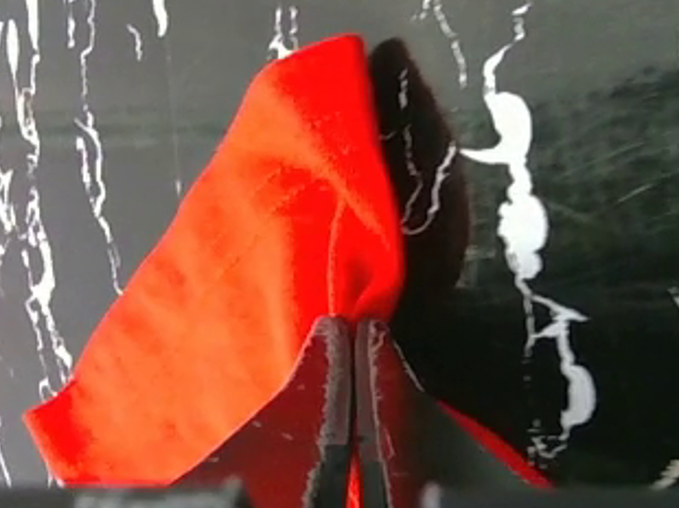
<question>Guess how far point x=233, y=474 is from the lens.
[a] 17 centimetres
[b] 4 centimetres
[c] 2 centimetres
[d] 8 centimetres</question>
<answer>d</answer>
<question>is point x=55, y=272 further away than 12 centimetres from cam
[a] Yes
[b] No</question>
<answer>a</answer>
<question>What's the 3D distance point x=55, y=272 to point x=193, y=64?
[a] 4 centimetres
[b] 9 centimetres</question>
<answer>b</answer>
